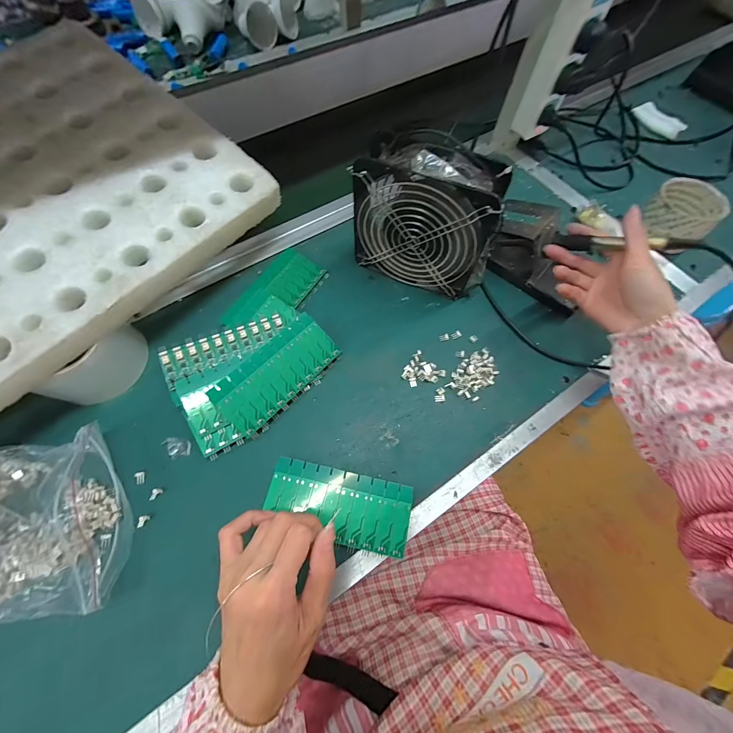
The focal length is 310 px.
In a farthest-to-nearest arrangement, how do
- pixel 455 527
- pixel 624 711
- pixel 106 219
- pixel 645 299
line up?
pixel 455 527, pixel 106 219, pixel 645 299, pixel 624 711

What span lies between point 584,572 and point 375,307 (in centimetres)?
106.6

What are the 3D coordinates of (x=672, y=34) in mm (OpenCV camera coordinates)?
(786, -853, 798)

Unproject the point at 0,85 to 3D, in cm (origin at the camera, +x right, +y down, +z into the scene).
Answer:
(-41.9, -32.1, 35.5)

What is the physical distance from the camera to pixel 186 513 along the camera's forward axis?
1.061 feet

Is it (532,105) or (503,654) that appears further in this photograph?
(532,105)

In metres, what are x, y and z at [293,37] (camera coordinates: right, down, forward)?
(-0.157, -0.710, 0.670)

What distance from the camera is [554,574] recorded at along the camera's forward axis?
3.114 ft

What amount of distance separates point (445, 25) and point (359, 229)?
449 millimetres

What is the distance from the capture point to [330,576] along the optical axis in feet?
0.72

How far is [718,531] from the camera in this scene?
0.26 meters

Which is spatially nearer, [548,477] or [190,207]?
[190,207]

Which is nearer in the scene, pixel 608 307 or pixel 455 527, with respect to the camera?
pixel 608 307

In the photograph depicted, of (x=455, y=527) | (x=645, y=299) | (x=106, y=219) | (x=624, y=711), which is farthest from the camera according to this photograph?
(x=455, y=527)

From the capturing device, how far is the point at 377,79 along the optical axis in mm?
576

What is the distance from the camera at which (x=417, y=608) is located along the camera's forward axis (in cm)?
40.1

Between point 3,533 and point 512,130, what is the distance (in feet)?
2.63

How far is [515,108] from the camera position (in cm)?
47.1

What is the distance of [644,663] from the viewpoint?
0.88m

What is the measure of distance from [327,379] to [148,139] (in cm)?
34.5

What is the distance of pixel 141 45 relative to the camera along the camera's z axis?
2.078ft

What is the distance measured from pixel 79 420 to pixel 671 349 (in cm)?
59.8

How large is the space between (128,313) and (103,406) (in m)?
0.12
